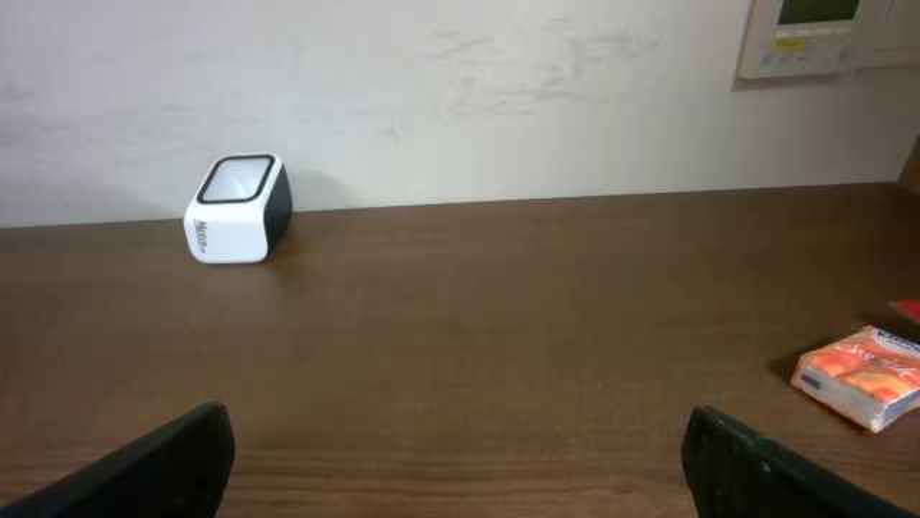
- How far must the jaws travel forward to reach the level of the orange packet?
- 16.5 cm
- Check: the orange packet lies to the left of the end effector? True or false?
- false
